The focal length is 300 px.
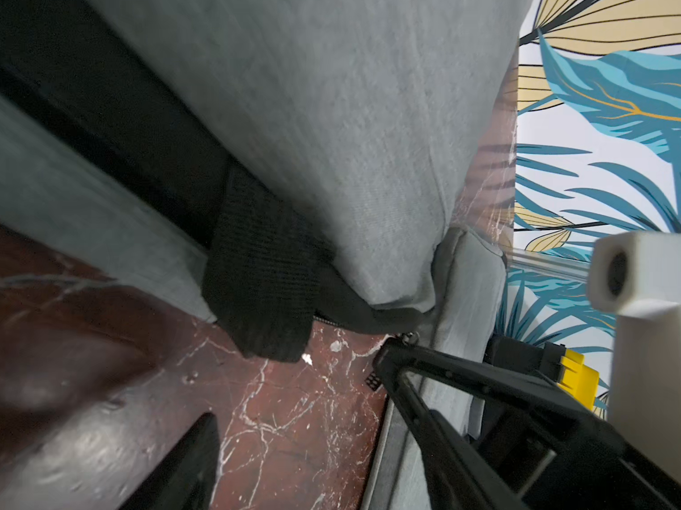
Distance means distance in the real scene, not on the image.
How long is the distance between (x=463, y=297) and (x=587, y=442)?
160 millimetres

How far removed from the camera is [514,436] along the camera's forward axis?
0.430ft

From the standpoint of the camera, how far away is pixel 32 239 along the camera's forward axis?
6.5 centimetres

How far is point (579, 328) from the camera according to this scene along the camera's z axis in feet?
2.344

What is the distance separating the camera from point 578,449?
114mm

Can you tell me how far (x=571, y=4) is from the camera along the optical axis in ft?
1.170

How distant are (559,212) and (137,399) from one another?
758 millimetres

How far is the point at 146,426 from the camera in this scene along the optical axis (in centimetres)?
9.8

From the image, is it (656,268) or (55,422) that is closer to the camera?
(55,422)

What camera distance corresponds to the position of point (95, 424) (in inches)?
3.34

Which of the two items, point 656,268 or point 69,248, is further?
point 656,268

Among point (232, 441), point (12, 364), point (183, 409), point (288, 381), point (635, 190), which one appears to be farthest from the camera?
point (635, 190)

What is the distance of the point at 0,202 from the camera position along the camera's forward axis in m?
0.057

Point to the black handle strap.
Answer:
(262,273)

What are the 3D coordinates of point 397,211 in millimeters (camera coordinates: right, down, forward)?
(25, -18, 137)

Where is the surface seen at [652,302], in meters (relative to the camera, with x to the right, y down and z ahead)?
(0.114, 0.016, 0.119)

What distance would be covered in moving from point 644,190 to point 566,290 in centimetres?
29.5

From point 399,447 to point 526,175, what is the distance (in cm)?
53.6
